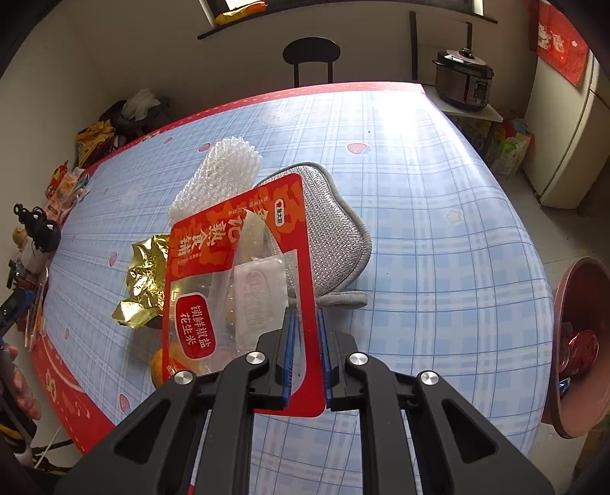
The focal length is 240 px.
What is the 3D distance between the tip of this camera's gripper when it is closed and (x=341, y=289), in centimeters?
5.1

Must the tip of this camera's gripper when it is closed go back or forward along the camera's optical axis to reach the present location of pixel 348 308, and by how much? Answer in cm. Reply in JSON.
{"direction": "forward", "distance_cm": 3.9}

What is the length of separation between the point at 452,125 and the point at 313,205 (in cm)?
24.5

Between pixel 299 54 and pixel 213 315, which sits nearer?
pixel 213 315

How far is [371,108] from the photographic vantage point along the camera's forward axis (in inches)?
12.06

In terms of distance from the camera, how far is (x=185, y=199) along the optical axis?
19.0 centimetres

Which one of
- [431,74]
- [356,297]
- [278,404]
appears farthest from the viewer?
[431,74]

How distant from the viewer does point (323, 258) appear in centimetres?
18.3

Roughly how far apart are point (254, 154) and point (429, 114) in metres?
0.263

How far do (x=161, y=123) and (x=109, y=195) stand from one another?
0.989 meters

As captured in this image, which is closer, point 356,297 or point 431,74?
point 356,297

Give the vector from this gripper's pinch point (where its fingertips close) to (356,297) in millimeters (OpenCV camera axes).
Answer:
(36, -5, 32)

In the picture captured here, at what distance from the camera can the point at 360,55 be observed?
851 millimetres

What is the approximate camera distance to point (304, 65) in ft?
3.021

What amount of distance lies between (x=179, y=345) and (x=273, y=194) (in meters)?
0.121

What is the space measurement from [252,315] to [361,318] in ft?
0.290

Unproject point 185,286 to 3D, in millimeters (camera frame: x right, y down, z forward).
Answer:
(-82, 23, 148)

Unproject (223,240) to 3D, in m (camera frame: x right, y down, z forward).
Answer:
(-0.052, -0.008, 0.146)

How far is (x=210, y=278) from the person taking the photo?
0.144 m

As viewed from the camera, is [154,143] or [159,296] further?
[154,143]

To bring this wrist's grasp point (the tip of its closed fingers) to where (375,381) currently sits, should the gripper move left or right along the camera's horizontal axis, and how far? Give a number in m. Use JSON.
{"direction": "right", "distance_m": 0.022}

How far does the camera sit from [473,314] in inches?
5.47

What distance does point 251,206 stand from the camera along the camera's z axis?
14.3cm

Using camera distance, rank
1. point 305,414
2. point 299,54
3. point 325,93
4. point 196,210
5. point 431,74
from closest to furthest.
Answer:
1. point 305,414
2. point 196,210
3. point 325,93
4. point 299,54
5. point 431,74

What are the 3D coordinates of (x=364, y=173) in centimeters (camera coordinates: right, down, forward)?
(6.7, -8.8, 24.3)

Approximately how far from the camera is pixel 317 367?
9.5 cm

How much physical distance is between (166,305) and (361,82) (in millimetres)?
482
